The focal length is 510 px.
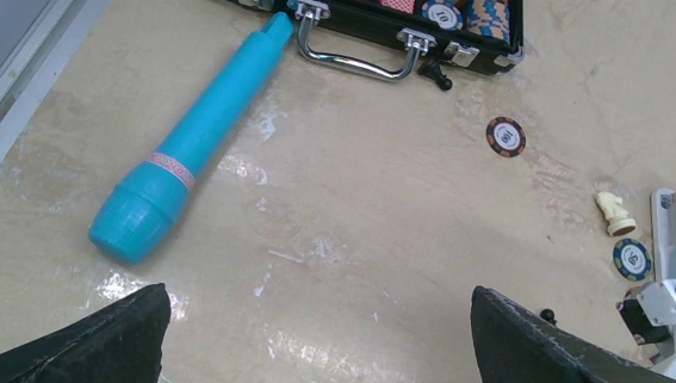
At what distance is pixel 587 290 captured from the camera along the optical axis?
43.9 centimetres

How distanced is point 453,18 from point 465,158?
0.420 feet

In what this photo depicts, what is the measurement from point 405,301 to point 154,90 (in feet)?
0.830

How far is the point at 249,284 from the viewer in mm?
367

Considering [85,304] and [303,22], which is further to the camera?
[303,22]

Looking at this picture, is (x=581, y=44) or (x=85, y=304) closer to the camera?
(x=85, y=304)

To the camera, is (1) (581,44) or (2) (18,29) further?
(1) (581,44)

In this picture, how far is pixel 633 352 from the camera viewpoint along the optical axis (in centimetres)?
43.0

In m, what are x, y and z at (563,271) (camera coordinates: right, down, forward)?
(0.196, 0.070, 0.439)

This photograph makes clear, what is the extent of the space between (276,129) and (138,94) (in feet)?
0.349

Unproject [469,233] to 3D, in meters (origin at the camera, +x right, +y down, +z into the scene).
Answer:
(0.110, 0.035, 0.427)

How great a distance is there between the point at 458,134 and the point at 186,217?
243 millimetres

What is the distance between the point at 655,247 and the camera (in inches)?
18.46

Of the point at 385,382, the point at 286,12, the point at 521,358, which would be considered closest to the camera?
the point at 521,358

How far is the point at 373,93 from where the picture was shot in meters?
0.448

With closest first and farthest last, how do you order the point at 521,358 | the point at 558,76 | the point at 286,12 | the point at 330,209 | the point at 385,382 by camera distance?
the point at 521,358 → the point at 385,382 → the point at 330,209 → the point at 286,12 → the point at 558,76

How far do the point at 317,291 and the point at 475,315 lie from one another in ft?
0.807

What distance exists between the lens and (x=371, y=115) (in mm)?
441

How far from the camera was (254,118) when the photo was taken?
1.351 feet

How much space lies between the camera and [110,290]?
34.2cm

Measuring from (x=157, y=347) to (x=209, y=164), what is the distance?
26.5cm

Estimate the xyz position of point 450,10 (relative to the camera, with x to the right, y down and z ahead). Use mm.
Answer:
(102, -165, 471)

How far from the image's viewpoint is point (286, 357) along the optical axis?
357 millimetres
